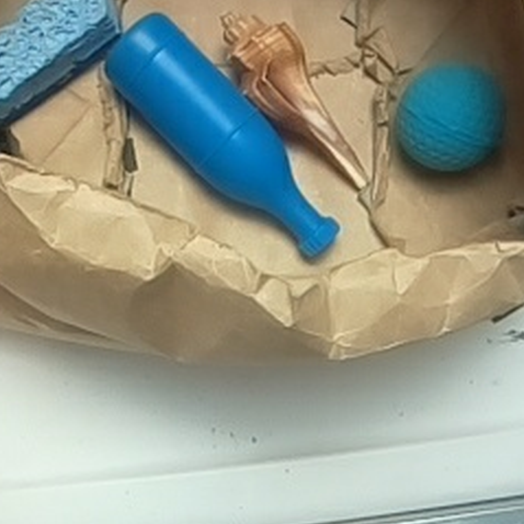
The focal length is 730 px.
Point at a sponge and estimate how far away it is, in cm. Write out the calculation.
Pixel: (42, 44)
Opposite edges: (18, 13), (69, 79)
Size in the image = sqrt((69 - 18)^2 + (79 - 13)^2) = 83 px
True size ≈ 3.1 cm
Distance from the camera = focal length * true size / size in the image = 730 * 3.1 / 83 = 27.3 cm
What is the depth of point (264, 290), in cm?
17.8
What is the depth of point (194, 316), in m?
0.19
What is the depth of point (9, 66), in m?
0.28
